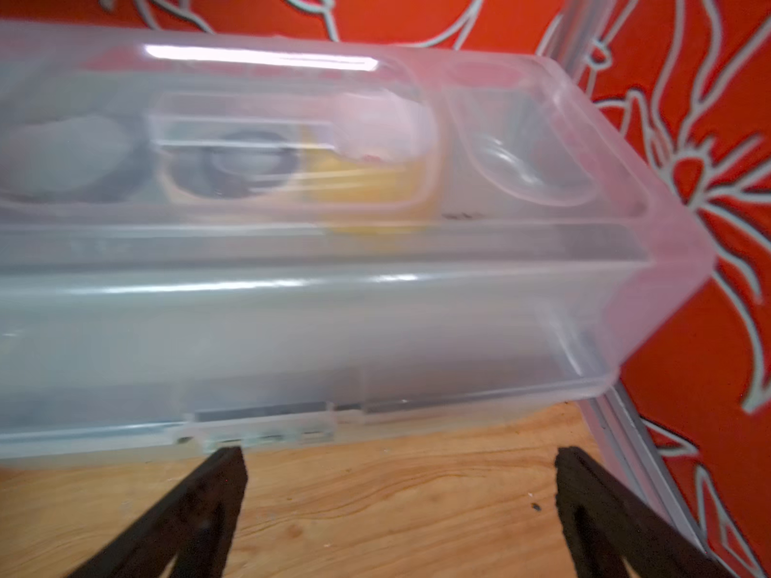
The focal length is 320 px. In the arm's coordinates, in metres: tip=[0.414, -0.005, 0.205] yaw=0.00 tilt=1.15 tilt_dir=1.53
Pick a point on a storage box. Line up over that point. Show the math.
Storage box: pixel (235, 297)
Where the gripper would land: (379, 525)
Error right in the image: about -0.060 m
Error up in the image: about 0.045 m
Image right, in the arm's axes = (cos(yaw), sin(yaw)) = (cos(0.00), sin(0.00)) = (1.000, 0.000)
Image up, in the arm's axes = (-sin(yaw), cos(yaw)) = (0.000, 1.000)
Move = error right * image right + error up * image up = -0.060 * (1.000, 0.000) + 0.045 * (0.000, 1.000) = (-0.060, 0.045) m
Goal = tip + move = (0.414, -0.005) + (-0.060, 0.045) = (0.354, 0.040) m
Distance to move = sqrt((-0.060)^2 + 0.045^2) = 0.075 m
Already lined up (within 0.02 m)? 0.075 >= 0.02, so no
